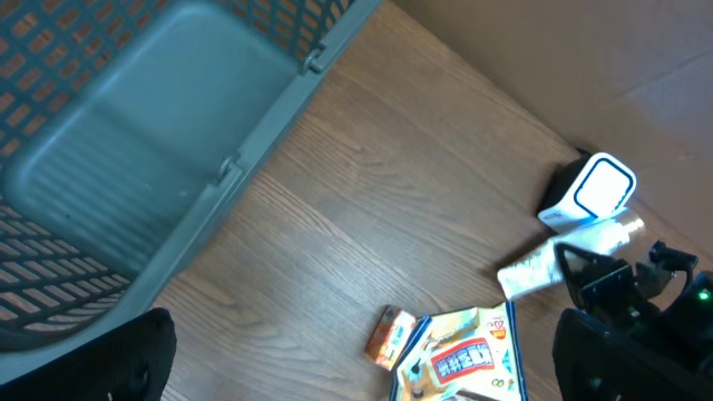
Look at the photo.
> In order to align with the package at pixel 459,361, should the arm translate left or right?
right
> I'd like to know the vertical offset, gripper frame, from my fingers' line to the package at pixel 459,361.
down 33.2 cm
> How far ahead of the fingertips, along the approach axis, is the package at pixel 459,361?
approximately 26.9 cm
